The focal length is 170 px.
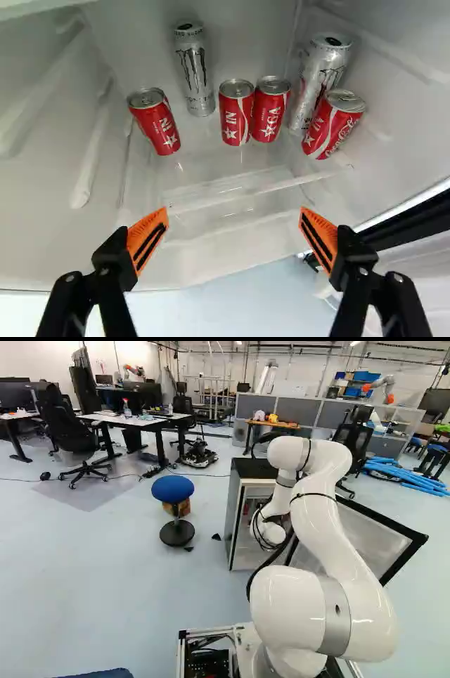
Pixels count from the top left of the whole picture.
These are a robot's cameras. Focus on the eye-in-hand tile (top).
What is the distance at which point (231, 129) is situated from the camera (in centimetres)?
29.2

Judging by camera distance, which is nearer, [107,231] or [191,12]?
[107,231]

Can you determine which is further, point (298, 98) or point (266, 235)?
point (266, 235)

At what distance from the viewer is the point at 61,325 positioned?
0.250 feet

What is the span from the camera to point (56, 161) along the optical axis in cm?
16.6

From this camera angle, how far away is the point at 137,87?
1.148ft

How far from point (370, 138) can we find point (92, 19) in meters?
0.474

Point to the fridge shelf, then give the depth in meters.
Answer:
[211,164], 0.494 meters

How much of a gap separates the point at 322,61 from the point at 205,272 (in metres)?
0.586

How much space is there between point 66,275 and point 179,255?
475 millimetres

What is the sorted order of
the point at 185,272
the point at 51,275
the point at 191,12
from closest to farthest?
the point at 51,275, the point at 191,12, the point at 185,272

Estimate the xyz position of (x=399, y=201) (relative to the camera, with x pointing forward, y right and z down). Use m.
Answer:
(0.232, 0.236, 0.037)

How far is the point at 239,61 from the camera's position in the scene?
0.360 metres

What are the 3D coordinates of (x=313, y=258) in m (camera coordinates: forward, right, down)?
(0.524, 0.255, 0.261)

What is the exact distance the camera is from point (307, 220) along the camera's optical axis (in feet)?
0.527

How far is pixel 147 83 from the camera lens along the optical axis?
1.144ft

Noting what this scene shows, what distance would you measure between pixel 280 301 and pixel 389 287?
494mm

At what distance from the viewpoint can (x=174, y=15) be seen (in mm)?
277
